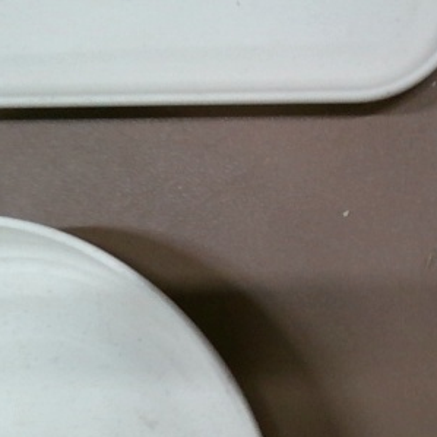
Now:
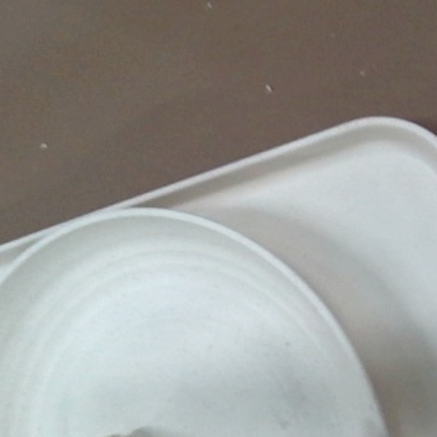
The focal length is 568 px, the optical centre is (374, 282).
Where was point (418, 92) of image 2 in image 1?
out of view
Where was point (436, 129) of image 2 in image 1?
out of view
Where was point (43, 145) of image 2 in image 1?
out of view
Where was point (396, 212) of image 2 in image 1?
out of view
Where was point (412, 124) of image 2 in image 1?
out of view
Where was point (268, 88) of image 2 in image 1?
out of view
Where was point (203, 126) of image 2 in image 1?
out of view
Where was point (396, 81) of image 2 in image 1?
out of view
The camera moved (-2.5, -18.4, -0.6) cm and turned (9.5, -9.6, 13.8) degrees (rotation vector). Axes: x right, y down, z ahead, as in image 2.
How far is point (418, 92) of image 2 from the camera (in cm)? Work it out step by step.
Match in image 1: out of view, so can't triangulate
Depth by eye ≈ 20.0 cm
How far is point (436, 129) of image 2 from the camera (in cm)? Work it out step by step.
Match in image 1: out of view, so can't triangulate
Depth by eye ≈ 19.7 cm
